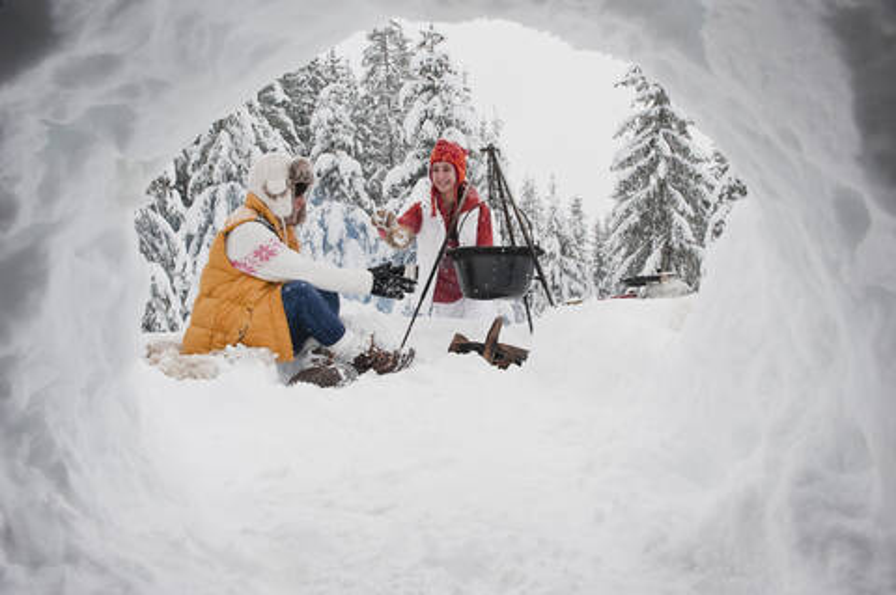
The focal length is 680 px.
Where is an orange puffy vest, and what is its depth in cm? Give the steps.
Position in the image: (239, 297)
Endpoints: (232, 344), (254, 196)
Span in the image = √((254 − 232)² + (344 − 196)²) = 150 px
Actual span ≈ 74.5 cm
Distance from the camera = focal length × actual span / span in the image = 680 × 74.5 / 150 = 337.7 cm
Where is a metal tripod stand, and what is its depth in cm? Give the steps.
Position in the image: (521, 221)
Endpoints: (488, 146), (532, 331)
Span in the image = √((532 − 488)² + (331 − 146)²) = 190 px
Actual span ≈ 116.0 cm
Distance from the camera = focal length × actual span / span in the image = 680 × 116.0 / 190 = 415.2 cm
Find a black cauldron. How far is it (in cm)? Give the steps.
Position in the image: (493, 271)
Endpoints: (456, 269), (532, 271)
Span in the image = √((532 − 456)² + (271 − 269)²) = 76 px
Actual span ≈ 40.6 cm
Distance from the camera = focal length × actual span / span in the image = 680 × 40.6 / 76 = 363.3 cm
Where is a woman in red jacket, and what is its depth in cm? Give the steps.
Position in the image: (435, 230)
Endpoints: (441, 138), (445, 314)
Span in the image = √((445 − 441)² + (314 − 138)²) = 176 px
Actual span ≈ 118.2 cm
Distance from the camera = focal length × actual span / span in the image = 680 × 118.2 / 176 = 456.7 cm
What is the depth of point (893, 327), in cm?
134.3
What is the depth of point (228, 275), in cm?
341.6
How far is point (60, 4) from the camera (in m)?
1.356
